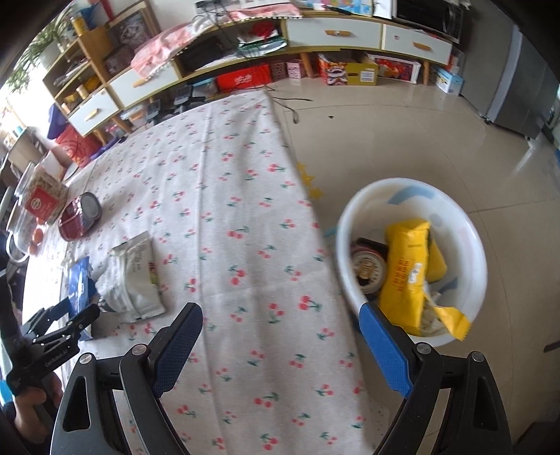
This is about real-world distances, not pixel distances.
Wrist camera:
I want to know how far point column 194, row 183 is from point column 268, row 109. Write numbers in words. Seven inches.
Point column 268, row 109 or point column 287, row 76, farther from camera? Point column 287, row 76.
Find the distance between point column 116, row 160 and point column 287, row 76. Write numbers in words. Forty-one inches.
Point column 294, row 151 vs point column 211, row 158, which is nearer the lens? Point column 211, row 158.
What depth would a depth sensor at the camera report for point column 390, row 77? Write numbers in words. Thirty-three inches.
Of point column 194, row 183 and point column 116, row 160, which one is farther from the camera? Point column 116, row 160.
Roughly how far is point column 294, row 151 from point column 211, row 158 in the actual scene? Write numbers in words. Nineteen inches.
